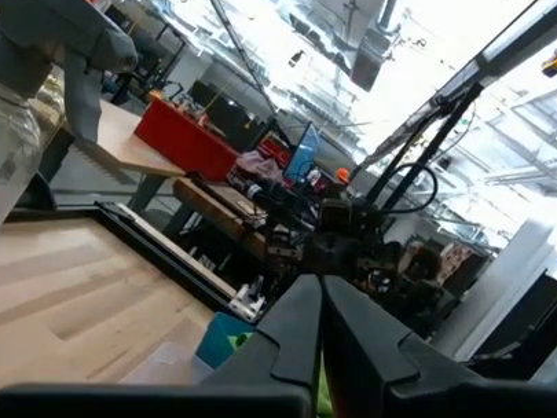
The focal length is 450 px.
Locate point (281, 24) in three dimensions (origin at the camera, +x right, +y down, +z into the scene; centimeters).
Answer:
(3.0, -202.9, 493.4)

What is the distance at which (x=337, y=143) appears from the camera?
517.3 cm

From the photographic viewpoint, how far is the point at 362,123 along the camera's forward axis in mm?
5069

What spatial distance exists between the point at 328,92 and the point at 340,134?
48.7cm

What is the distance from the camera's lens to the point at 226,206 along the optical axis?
201.7 cm

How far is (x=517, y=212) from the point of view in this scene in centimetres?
483.1

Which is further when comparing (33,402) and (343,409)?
(343,409)

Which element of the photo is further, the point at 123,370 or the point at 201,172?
the point at 201,172

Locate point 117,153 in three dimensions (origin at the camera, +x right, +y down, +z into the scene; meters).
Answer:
(-0.550, -0.190, 1.532)

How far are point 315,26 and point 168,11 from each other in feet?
5.381

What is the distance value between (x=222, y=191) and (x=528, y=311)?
2950mm

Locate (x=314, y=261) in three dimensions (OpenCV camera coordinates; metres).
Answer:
(0.047, 0.070, 0.582)

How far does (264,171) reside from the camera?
345.6cm

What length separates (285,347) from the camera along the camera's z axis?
68 millimetres

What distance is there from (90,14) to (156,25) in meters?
5.308

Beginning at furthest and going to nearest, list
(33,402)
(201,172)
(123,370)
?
(201,172) → (123,370) → (33,402)

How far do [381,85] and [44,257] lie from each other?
15.938ft

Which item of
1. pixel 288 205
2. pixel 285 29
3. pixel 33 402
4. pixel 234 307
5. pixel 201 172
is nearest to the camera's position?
pixel 33 402

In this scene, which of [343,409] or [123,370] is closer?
[343,409]

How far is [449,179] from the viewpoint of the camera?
5.106 m

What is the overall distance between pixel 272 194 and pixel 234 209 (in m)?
0.214

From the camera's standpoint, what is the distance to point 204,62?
5079 millimetres

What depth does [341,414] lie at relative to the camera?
84 mm
